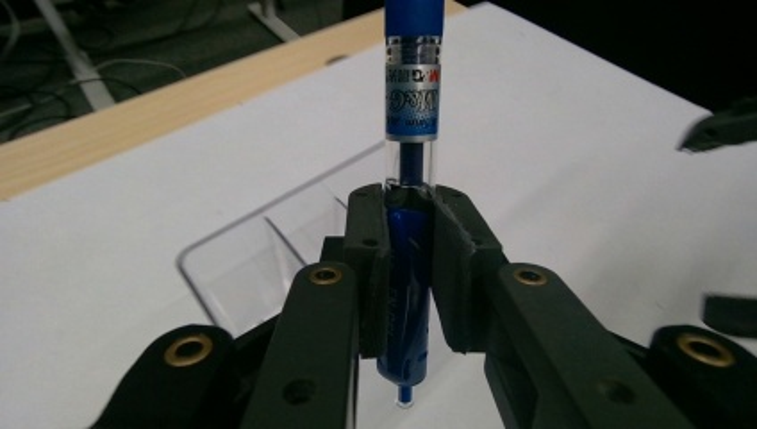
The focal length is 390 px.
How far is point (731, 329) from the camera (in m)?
0.166
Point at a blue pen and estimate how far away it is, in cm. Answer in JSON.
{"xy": [411, 147], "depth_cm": 10.0}
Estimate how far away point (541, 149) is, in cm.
37.0
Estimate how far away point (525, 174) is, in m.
0.348
